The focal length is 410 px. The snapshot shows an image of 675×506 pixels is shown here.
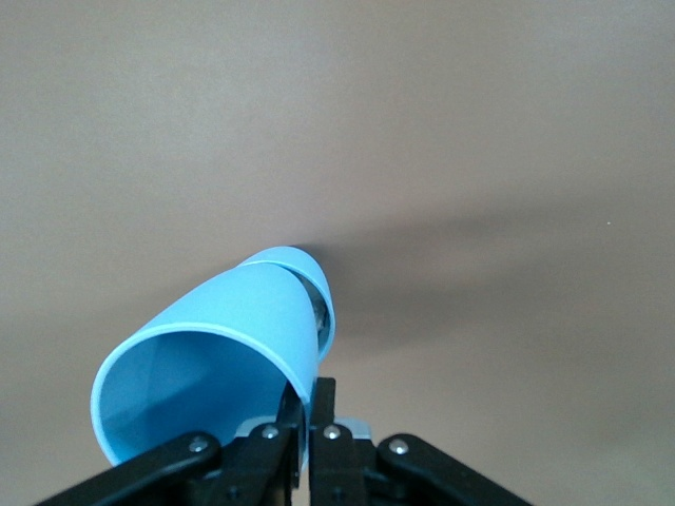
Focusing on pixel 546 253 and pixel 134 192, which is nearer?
pixel 134 192

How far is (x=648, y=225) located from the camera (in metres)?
0.343

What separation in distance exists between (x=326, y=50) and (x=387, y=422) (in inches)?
12.74

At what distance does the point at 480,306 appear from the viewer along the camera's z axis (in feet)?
1.166

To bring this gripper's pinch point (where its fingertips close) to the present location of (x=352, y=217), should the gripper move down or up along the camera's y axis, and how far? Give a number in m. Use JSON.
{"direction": "up", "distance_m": 0.090}

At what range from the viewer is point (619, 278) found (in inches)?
13.91

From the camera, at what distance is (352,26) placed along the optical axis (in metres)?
0.302

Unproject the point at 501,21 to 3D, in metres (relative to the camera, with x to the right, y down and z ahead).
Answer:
(0.121, -0.175, 0.304)

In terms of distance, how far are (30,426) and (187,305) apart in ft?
1.151

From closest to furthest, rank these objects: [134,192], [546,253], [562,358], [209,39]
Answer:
[209,39] → [134,192] → [546,253] → [562,358]

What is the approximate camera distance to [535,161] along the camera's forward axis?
328mm

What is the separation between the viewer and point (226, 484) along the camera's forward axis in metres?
0.089

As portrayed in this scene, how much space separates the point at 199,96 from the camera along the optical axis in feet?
1.017

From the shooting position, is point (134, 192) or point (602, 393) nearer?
point (134, 192)

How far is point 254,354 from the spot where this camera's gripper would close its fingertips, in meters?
0.073

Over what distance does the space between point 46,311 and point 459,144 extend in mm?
372

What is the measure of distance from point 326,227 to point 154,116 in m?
0.158

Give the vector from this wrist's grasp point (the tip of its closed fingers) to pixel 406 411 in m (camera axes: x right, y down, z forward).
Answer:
(0.072, 0.086, 0.213)

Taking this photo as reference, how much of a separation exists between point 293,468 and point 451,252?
252mm

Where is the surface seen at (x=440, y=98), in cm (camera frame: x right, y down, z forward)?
(7.8, -12.1, 31.5)

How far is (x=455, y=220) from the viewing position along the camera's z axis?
1.107 feet

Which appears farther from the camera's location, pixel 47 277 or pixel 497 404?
pixel 497 404

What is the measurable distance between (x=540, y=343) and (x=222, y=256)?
290 mm

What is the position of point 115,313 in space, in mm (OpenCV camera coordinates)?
(-193, 51, 348)

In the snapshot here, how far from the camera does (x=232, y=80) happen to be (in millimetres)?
308

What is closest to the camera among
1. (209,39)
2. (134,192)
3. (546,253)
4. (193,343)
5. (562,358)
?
(193,343)

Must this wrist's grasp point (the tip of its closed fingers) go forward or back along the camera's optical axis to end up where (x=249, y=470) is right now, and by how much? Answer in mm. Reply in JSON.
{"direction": "back", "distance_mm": 68}
